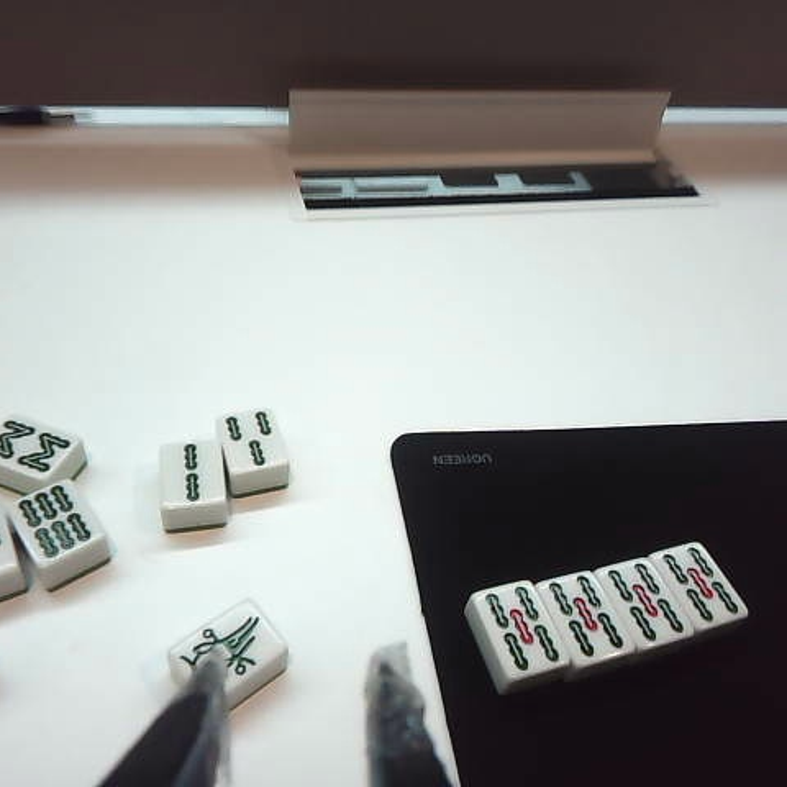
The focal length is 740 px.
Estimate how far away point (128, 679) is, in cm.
33.5
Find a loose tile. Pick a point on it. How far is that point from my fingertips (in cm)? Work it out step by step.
Where the fingertips would meet: pixel (295, 693), depth ≈ 9.5 cm
Loose tile: pixel (232, 648), depth ≈ 32.8 cm
Forward = object depth - fingertip depth = 32.8 - 9.5 = 23.3 cm
Right of the fingertips ≈ -5.1 cm
Down from the fingertips ≈ 7.3 cm
Total distance = sqrt(forward^2 + right^2 + down^2) = sqrt(23.3^2 + (-5.1)^2 + 7.3^2) = 24.9 cm
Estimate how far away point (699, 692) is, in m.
0.358
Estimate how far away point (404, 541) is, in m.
0.401
